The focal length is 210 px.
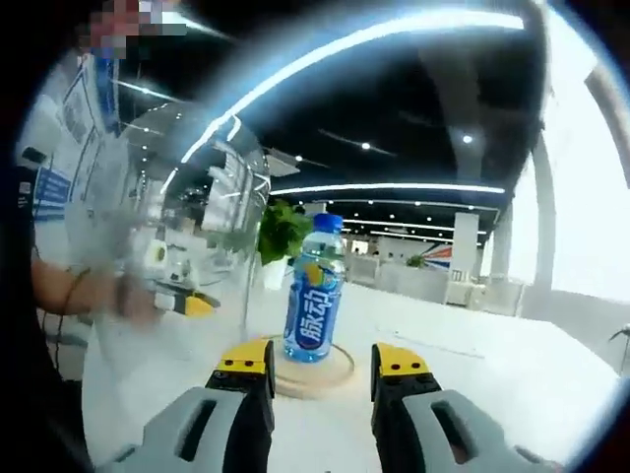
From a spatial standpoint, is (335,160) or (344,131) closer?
(344,131)

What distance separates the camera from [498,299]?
1.394 meters

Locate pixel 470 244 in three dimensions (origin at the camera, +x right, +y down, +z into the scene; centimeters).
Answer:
(351.2, 5.3, 408.8)

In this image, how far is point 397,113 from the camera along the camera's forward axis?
2268 millimetres

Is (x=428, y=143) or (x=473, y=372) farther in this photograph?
(x=428, y=143)

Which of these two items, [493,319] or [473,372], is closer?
[473,372]

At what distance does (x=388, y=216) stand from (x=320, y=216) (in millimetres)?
5137

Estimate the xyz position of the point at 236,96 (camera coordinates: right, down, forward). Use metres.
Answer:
(-1.218, -2.065, 2.207)

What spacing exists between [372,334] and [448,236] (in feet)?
16.988

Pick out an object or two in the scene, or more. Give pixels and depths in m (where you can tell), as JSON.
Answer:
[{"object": "green plant", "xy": [284, 229], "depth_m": 0.644}, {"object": "person", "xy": [61, 292]}, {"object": "bottle", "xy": [315, 296], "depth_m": 0.252}, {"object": "dome", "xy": [187, 227]}]

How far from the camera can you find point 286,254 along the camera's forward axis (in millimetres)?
665

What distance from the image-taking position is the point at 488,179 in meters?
2.819

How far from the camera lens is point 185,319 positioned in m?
0.305

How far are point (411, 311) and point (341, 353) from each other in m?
0.506

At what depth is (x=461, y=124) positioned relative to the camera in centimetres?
200.9

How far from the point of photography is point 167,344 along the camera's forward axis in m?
0.209

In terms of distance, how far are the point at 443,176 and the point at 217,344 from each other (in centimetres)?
414.4

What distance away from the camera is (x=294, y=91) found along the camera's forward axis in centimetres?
221.1
